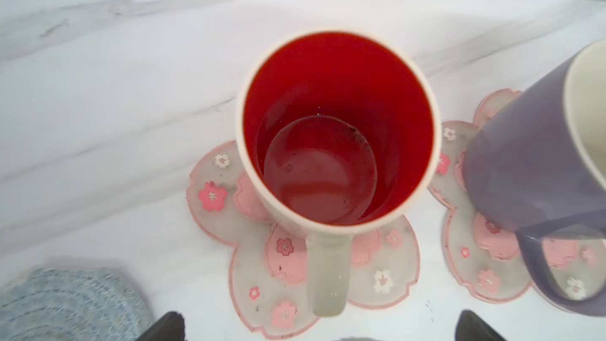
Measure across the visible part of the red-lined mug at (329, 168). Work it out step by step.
Real size ~ 7.9 cm
Edge pixels: (262, 201), (438, 116)
Size in pixels = sqrt((438 - 262)**2 + (201 - 116)**2) = 195 px
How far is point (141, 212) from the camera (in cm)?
17.4
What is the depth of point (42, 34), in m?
0.199
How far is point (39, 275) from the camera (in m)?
0.154
